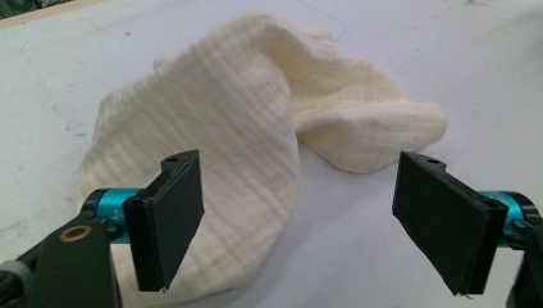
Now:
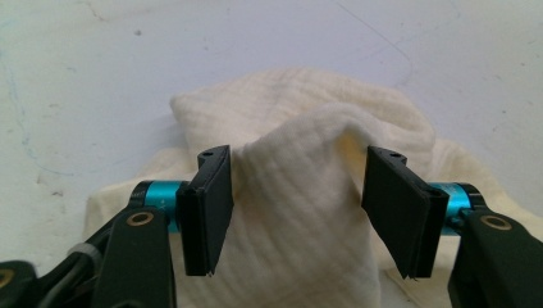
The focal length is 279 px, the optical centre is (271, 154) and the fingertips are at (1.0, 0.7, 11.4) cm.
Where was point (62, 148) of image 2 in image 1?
[80, 109]
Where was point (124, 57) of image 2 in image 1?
[119, 50]
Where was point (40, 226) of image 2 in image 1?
[72, 153]
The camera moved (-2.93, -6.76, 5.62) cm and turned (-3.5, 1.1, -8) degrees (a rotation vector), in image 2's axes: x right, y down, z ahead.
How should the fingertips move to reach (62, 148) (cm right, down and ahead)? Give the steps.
Match in image 1: (80, 109)
Lens distortion: small
Corrected for the turn = (80, 109) rotated by (3.5, -1.1, 8) degrees = (79, 63)
Parallax in y = 63 - 148 = -85 px
Pixels from centre = 63 - 154 = -91 px
Depth = (focal length · move down - pixels from centre · move ahead) / parallax = (279 · (-6.76) - (-91) · 5.62) / (-85) = (-1886.04 - (-511.42)) / (-85) = -1374.62 / (-85) = 16.2 cm
Right of the camera ≈ -12.3 cm
Down from the camera ≈ -0.3 cm
Offset = (right, down, depth) - fingertips = (-12.3, -0.3, 16.2) - (1.0, 0.7, 11.4) = (-13.3, -1.0, 4.8) cm
Between the fingers? no
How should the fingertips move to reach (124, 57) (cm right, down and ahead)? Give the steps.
Match in image 1: (119, 50)
Lens distortion: small
Corrected for the turn = (119, 50) rotated by (3.5, -1.1, 8) degrees = (126, 7)
Parallax in y = 7 - 57 = -50 px
Pixels from centre = 7 - 154 = -147 px
Depth = (focal length · move down - pixels from centre · move ahead) / parallax = (279 · (-6.76) - (-147) · 5.62) / (-50) = (-1886.04 - (-826.14)) / (-50) = -1059.9 / (-50) = 21.2 cm
Right of the camera = (x - centre x) · depth / focal length = (124 - 271) · 21.2 / 279 = -11.2 cm
Down from the camera = (y - centre y) · depth / focal length = (57 - 154) · 21.2 / 279 = -7.4 cm
Offset = (right, down, depth) - fingertips = (-11.2, -7.4, 21.2) - (1.0, 0.7, 11.4) = (-12.2, -8.1, 9.8) cm
Between the fingers? no
